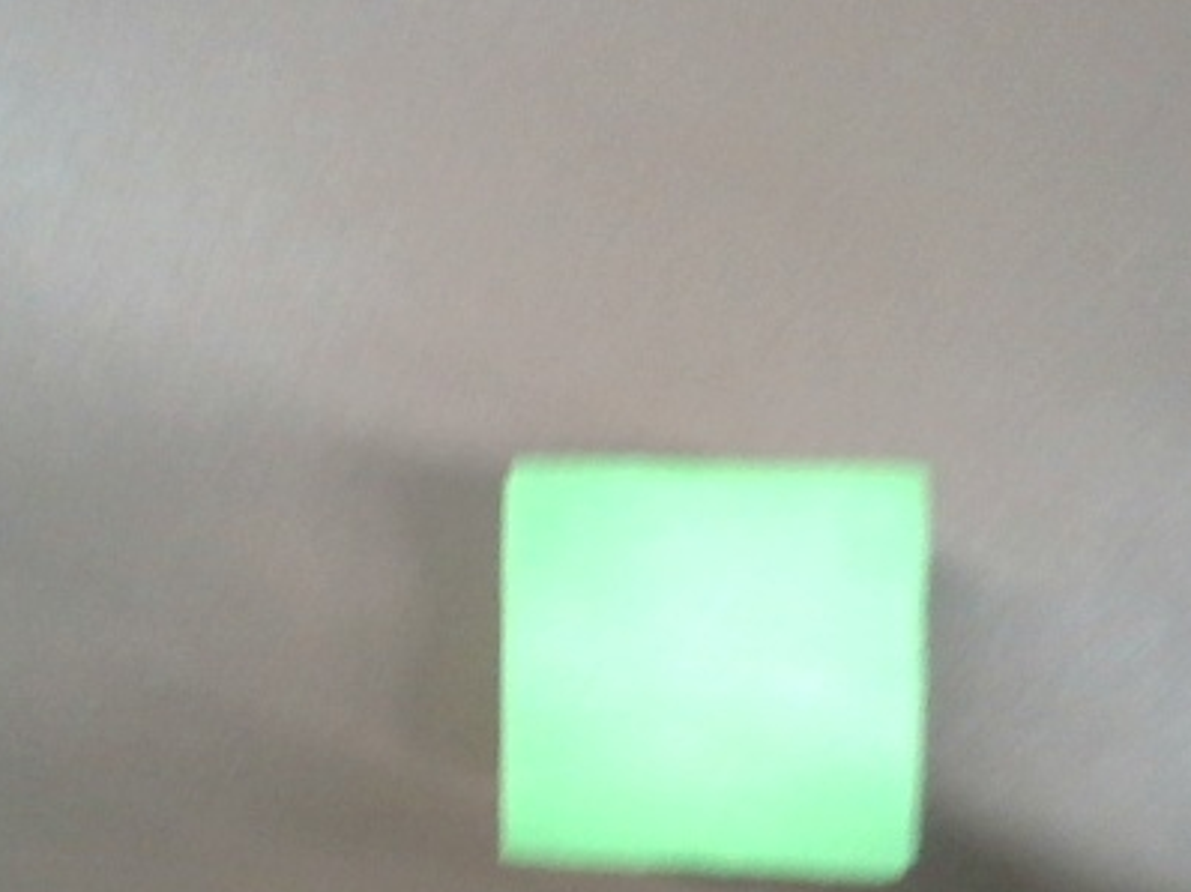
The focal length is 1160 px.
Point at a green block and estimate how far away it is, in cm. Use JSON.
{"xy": [710, 618], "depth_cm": 16.6}
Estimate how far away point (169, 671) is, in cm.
23.5
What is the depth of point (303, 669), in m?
0.233
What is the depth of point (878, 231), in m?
0.224
